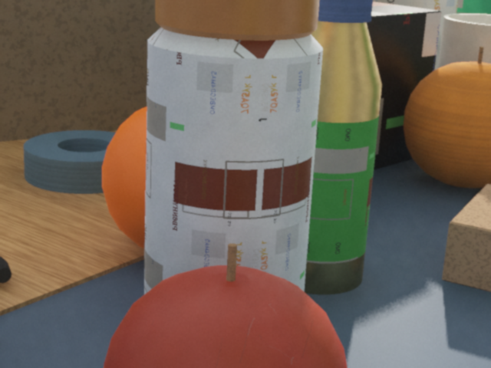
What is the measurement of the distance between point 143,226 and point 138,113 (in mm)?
53

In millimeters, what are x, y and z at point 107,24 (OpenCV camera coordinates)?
(-97, -111, 595)

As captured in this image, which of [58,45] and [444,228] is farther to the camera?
[58,45]

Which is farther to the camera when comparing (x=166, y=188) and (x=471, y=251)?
(x=471, y=251)

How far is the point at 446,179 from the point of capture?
523mm

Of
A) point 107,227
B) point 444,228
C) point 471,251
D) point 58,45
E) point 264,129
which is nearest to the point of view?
point 264,129

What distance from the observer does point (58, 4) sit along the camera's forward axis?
0.57 meters

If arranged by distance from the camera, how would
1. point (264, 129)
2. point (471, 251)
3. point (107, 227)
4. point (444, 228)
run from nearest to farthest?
point (264, 129) < point (471, 251) < point (107, 227) < point (444, 228)

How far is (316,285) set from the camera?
37.5 centimetres

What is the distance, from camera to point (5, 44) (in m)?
0.56

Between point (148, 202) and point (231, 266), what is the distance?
79 mm

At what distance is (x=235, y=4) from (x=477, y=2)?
0.59 meters

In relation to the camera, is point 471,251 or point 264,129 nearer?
point 264,129

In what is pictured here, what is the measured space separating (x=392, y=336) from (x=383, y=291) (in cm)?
4.2

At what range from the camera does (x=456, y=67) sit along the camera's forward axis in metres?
0.52

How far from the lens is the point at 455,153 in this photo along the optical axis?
504 millimetres

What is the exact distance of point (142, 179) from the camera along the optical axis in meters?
0.36

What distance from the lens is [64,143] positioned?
51.9 cm

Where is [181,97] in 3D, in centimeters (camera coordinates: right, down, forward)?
(-2.1, -2.8, 27.5)

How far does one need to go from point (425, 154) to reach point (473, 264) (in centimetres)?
14.2

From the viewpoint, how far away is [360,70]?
0.35 meters

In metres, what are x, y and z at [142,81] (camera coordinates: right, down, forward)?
(-0.075, -0.075, 0.622)
